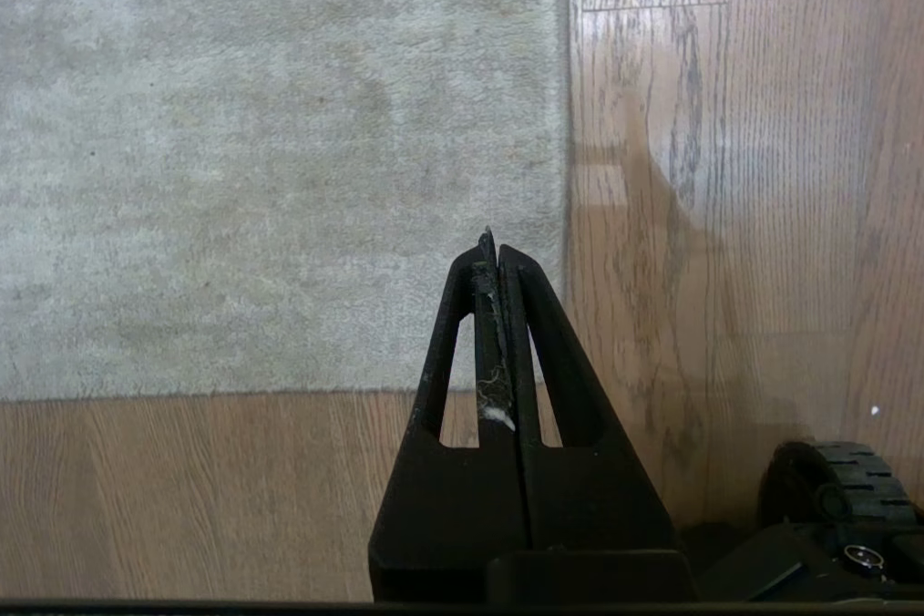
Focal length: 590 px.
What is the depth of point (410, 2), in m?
0.51
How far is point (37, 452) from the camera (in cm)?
62.0
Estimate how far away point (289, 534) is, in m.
0.63
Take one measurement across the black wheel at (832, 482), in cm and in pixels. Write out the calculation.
Physical span ≈ 12.8 cm
Edge pixels: (760, 484), (899, 482)
Span in the image = √((899 - 760)² + (484 - 482)²) = 139 px
